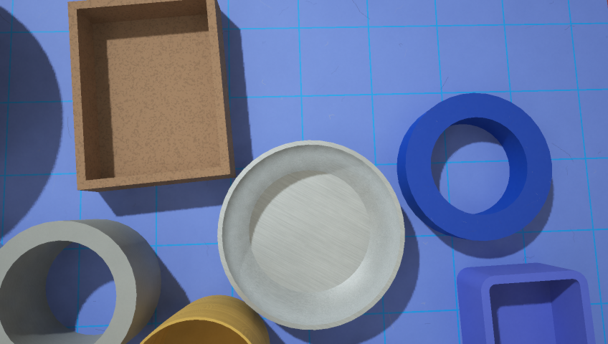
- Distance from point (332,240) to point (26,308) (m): 0.228
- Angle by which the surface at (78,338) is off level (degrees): 90
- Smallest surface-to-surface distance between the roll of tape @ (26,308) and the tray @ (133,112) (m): 0.021
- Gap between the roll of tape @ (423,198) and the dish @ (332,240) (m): 0.015
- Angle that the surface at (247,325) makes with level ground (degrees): 89
